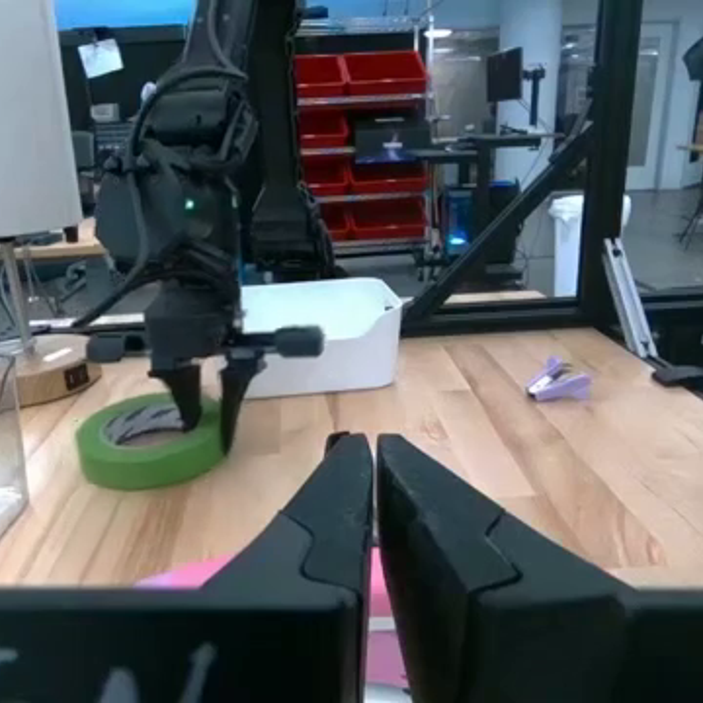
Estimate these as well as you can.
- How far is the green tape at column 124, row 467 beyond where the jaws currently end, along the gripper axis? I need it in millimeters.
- 308 mm.
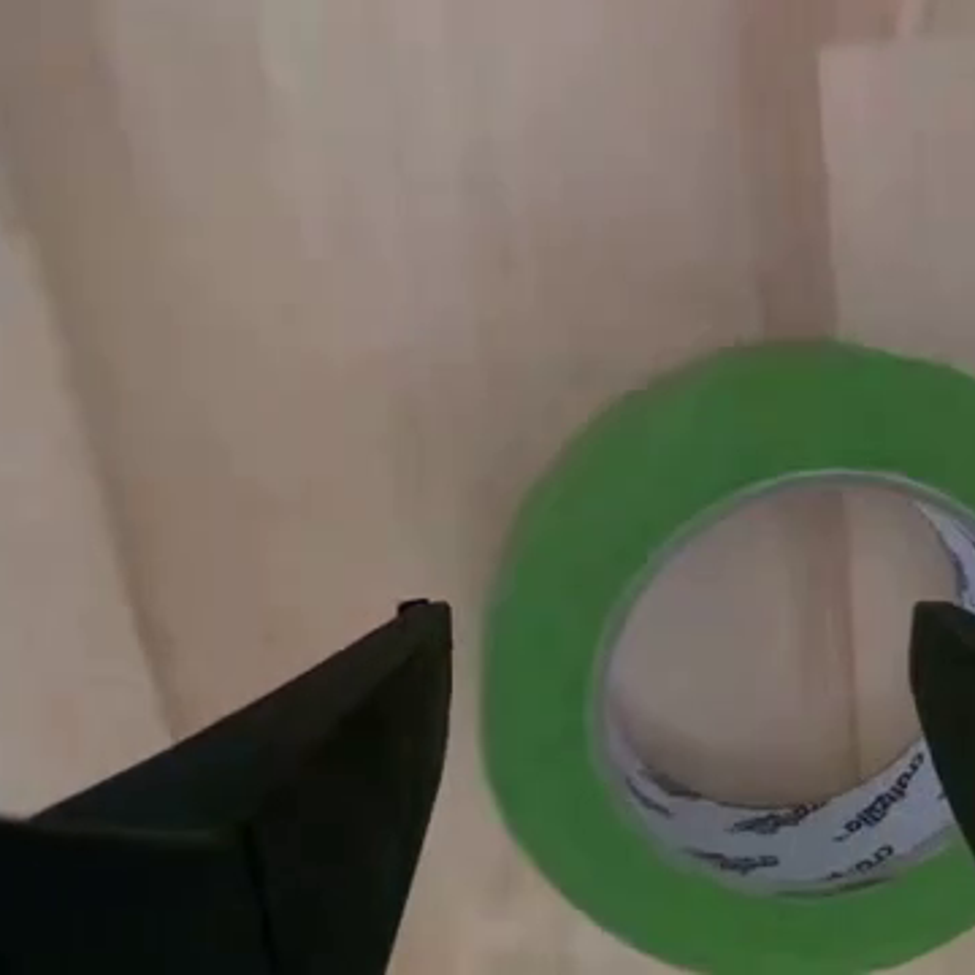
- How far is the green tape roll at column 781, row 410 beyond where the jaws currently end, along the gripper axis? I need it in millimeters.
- 42 mm.
